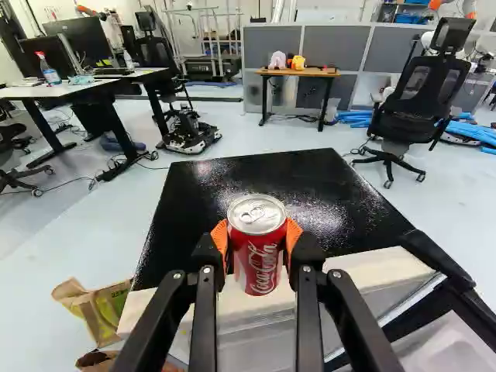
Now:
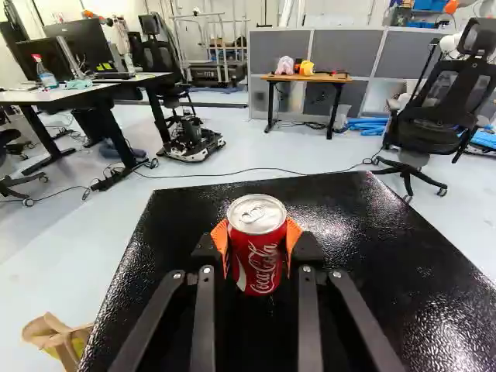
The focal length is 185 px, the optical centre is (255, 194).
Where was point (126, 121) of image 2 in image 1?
[125, 115]
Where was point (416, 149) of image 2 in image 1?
[398, 139]
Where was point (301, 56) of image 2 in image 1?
[293, 51]
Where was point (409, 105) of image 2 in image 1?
[389, 97]
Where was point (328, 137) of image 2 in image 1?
[320, 129]
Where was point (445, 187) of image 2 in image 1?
[423, 173]
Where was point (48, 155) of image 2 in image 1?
[50, 149]
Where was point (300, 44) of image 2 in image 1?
[292, 39]
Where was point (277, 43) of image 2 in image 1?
[269, 38]
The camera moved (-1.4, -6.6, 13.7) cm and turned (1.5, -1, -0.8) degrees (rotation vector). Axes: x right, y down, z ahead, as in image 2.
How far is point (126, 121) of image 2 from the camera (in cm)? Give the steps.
In image 1: (125, 115)
Lens distortion: small
Corrected for the turn = (125, 115) rotated by (-1.5, 1, 0.8) degrees = (132, 120)
Shift in x = 132 − 126 = 6 px, too small to triangulate
Depth ≈ 316.0 cm
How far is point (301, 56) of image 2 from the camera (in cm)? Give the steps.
In image 1: (293, 51)
Lens distortion: small
Corrected for the turn = (293, 51) rotated by (-1.5, 1, 0.8) degrees = (298, 59)
Shift in x = 298 − 301 = -3 px, too small to triangulate
Depth ≈ 241.7 cm
